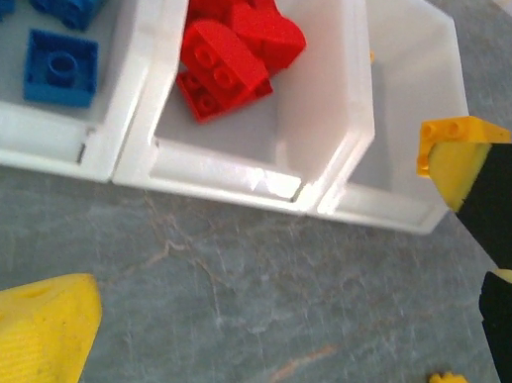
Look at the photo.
Operator: Sweeping across the image from its left edge, which of the red lego near (x=215, y=55) or the blue lego near (x=61, y=63) would the gripper draw level with first?
Robot: The blue lego
Operator: To put a marker next to the red lego near (x=215, y=55) on the side farthest from the blue lego near (x=61, y=63), should it go on the right or left of the red lego near (x=215, y=55) in the photo?
Robot: Right
